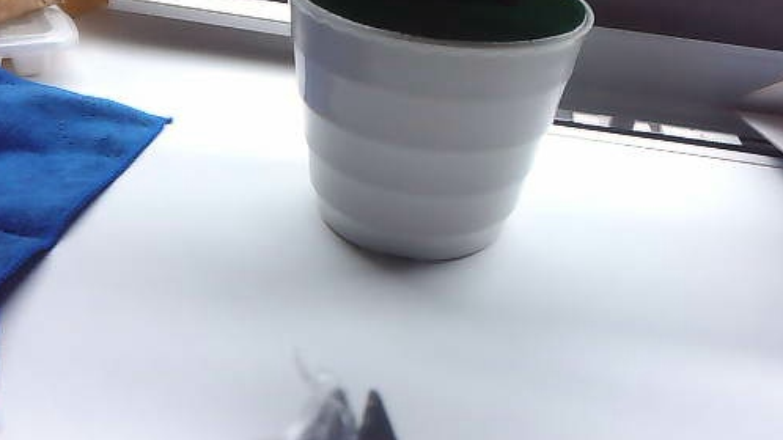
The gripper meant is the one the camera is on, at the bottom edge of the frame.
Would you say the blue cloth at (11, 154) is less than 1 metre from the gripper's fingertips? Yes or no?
yes
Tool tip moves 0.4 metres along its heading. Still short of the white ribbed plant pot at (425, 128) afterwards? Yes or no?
no
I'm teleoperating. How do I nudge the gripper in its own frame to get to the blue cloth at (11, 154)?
0.239 metres to the left, 0.140 metres down, 0.302 metres forward
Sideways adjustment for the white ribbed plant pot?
0.008 metres to the right
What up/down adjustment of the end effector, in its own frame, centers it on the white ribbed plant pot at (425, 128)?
0.080 metres down
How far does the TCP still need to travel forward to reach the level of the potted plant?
0.224 metres
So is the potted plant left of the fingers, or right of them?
right
